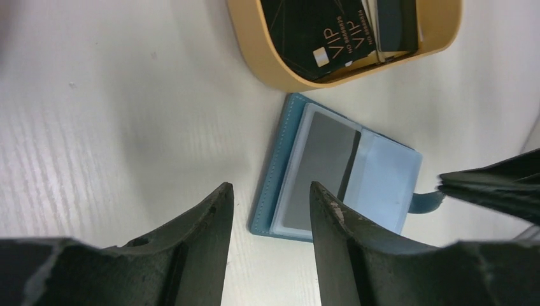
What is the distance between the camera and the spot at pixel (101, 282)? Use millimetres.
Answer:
40 millimetres
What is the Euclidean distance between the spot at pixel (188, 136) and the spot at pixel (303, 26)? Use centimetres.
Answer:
10.1 centimetres
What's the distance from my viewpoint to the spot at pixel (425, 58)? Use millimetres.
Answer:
273 millimetres
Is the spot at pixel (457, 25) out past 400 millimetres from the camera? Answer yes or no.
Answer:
No
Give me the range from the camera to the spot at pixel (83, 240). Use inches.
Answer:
5.7 inches
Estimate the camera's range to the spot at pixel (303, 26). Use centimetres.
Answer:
17.6 centimetres
